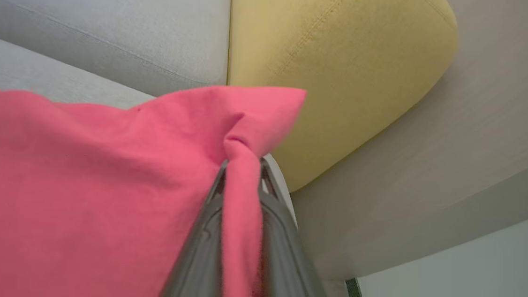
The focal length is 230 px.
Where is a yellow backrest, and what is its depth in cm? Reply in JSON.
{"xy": [331, 52], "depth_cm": 36.4}
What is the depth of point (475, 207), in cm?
38.3
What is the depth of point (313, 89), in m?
0.40
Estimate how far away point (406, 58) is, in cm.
36.9
